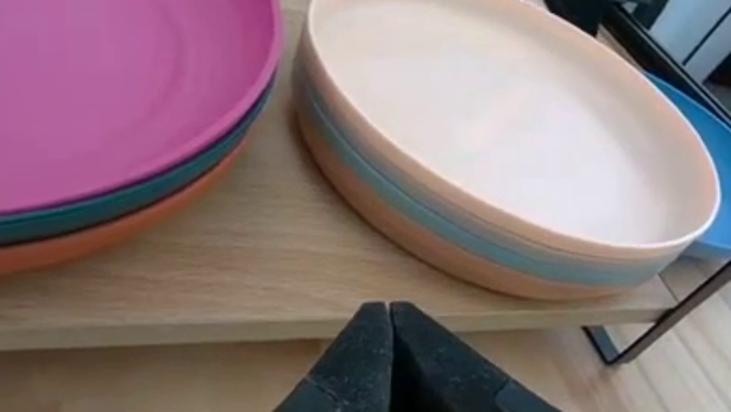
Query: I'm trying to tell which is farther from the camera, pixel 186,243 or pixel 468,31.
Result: pixel 468,31
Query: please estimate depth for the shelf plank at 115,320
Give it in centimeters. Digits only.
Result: 17.0
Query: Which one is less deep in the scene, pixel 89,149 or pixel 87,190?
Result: pixel 87,190
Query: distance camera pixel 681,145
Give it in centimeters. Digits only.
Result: 28.3
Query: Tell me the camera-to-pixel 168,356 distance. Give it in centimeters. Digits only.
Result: 21.0
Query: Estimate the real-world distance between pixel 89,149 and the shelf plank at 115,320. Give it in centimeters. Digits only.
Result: 5.1
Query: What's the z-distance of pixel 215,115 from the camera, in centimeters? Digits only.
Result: 19.2
